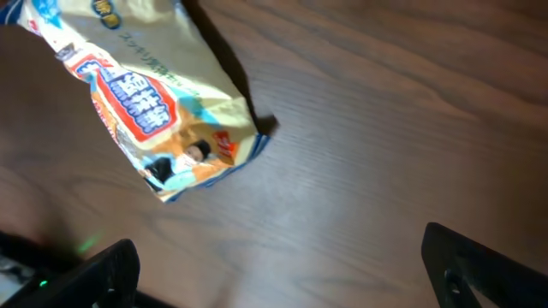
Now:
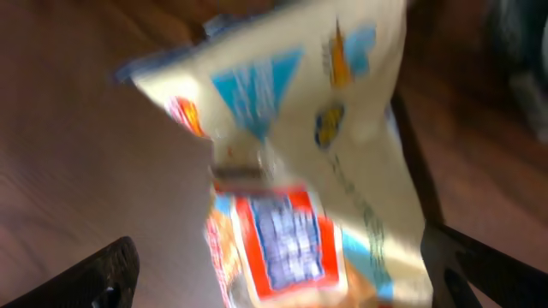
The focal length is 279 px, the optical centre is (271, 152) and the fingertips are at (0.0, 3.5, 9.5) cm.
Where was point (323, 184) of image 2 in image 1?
[115, 49]
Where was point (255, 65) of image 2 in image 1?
out of view
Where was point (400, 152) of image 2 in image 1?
[186, 26]
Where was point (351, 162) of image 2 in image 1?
[142, 36]
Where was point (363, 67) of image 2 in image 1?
out of view
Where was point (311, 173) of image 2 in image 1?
[103, 43]
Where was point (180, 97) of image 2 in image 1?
[29, 20]
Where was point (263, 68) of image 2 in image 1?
out of view
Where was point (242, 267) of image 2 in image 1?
[118, 122]
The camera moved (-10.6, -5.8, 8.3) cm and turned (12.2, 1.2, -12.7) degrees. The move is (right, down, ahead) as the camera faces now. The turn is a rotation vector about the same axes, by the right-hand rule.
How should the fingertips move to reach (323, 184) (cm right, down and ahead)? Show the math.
In image 1: (115, 49)
Lens distortion: small
With the camera's turn undone = (115, 49) rotated by (-12.2, -1.2, 12.7) degrees = (136, 81)
Shift in x = 136 - 323 = -187 px
Pixels from centre = 136 - 271 = -135 px
Depth = (focal length * move right - pixels from centre * move ahead) / shift = (279 * (-10.6) - (-135) * 8.3) / (-187) = (-2957.4 - (-1120.5)) / (-187) = -1836.9 / (-187) = 9.8 cm
Right of the camera = (x - centre x) * depth / focal length = (323 - 271) * 9.8 / 279 = 1.8 cm
Down from the camera = (y - centre y) * depth / focal length = (184 - 152) * 9.8 / 279 = 1.1 cm
Offset = (right, down, depth) - fingertips = (1.8, 1.1, 9.8) - (0.0, 3.5, 9.5) = (1.8, -2.4, 0.3) cm
If I closed now, would that point be between the fingertips? no
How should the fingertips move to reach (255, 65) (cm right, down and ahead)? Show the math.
In image 1: out of view, so can't triangulate
Estimated depth: about 8.8 cm
Right of the camera = (x - centre x) * depth / focal length = (255 - 271) * 8.8 / 279 = -0.5 cm
Down from the camera = (y - centre y) * depth / focal length = (65 - 152) * 8.8 / 279 = -2.7 cm
Offset = (right, down, depth) - fingertips = (-0.5, -2.7, 8.8) - (0.0, 3.5, 9.5) = (-0.5, -6.2, -0.7) cm
If I closed now, would that point be between the fingertips? no
